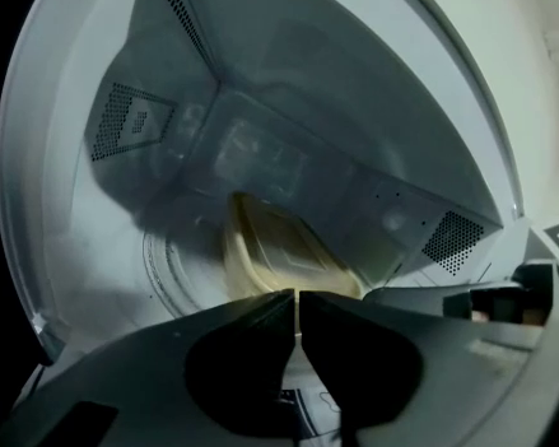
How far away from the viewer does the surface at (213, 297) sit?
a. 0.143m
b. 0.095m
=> a. 0.143m
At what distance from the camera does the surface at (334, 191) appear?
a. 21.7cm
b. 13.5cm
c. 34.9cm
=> c. 34.9cm
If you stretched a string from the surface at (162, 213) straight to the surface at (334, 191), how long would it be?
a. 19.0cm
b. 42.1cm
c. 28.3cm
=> c. 28.3cm
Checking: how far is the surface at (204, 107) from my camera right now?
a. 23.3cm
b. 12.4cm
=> a. 23.3cm
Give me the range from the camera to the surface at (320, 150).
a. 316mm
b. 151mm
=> a. 316mm
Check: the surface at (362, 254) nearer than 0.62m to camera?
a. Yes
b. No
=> a. Yes
